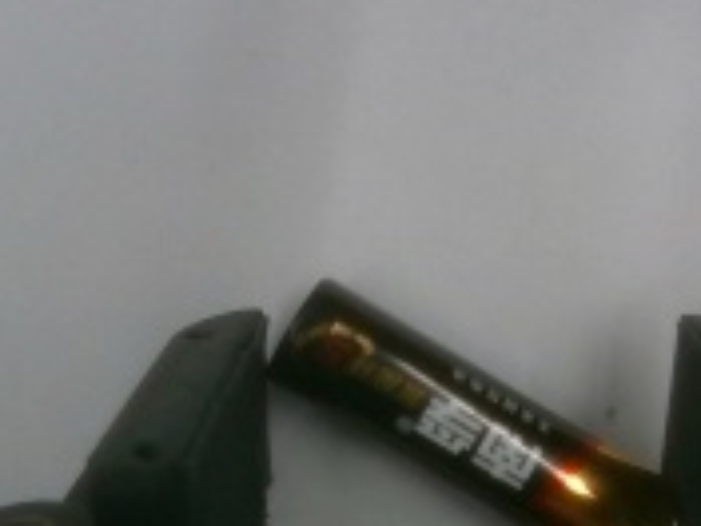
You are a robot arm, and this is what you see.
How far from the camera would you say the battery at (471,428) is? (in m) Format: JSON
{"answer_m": 0.093}

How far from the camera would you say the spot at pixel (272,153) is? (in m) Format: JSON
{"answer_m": 0.112}

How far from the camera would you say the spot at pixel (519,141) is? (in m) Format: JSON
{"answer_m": 0.113}

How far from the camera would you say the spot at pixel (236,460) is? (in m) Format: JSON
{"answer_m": 0.078}

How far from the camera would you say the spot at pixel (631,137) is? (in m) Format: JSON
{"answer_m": 0.113}

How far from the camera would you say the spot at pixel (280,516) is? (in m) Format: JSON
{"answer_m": 0.104}

